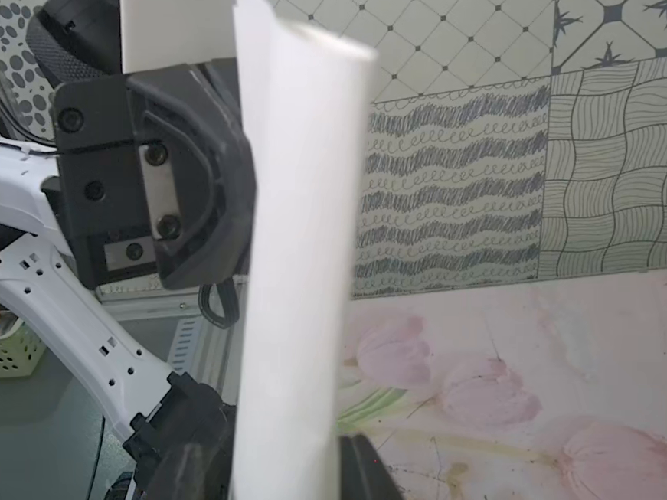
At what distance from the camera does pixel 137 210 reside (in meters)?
0.167

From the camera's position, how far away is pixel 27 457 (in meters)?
0.628

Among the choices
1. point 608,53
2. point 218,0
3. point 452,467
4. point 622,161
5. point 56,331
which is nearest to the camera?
point 218,0

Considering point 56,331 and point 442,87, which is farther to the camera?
point 442,87

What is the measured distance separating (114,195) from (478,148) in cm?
58.9

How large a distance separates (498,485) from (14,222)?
0.492 metres

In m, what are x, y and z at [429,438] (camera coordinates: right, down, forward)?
(0.096, 0.181, 0.597)

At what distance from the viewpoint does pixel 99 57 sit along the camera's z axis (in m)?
0.215

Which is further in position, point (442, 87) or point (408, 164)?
point (408, 164)

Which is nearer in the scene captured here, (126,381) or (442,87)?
(126,381)

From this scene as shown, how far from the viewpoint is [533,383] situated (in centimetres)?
63.3

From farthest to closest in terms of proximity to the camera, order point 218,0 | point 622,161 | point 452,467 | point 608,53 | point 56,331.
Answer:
1. point 622,161
2. point 608,53
3. point 452,467
4. point 56,331
5. point 218,0

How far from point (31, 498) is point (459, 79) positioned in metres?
0.678

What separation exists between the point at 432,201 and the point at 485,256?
4.75 inches

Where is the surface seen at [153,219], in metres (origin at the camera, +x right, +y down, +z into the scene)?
(-0.056, -0.009, 0.152)

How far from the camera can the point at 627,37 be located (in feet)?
1.987

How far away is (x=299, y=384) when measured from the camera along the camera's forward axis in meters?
0.075

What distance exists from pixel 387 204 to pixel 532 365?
0.816 ft

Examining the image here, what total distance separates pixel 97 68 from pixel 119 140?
3.52 inches

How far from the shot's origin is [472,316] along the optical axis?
713 millimetres

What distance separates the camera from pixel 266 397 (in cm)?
7.6

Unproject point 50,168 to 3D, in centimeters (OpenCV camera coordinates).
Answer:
(-19.1, -5.1, 32.0)

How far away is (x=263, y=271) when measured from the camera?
0.074 m
